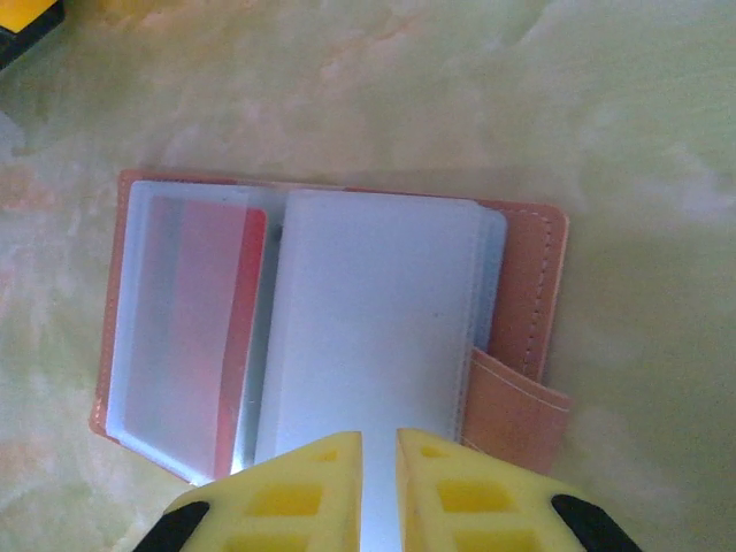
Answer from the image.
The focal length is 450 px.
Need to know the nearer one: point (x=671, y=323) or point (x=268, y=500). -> Point (x=268, y=500).
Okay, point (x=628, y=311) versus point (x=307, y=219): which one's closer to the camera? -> Point (x=628, y=311).
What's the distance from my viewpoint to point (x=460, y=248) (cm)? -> 9.7 cm.
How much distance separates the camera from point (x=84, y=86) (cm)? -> 19.6 cm.
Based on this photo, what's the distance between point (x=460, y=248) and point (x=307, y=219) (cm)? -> 4.4 cm.
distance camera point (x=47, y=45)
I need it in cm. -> 21.1 cm.
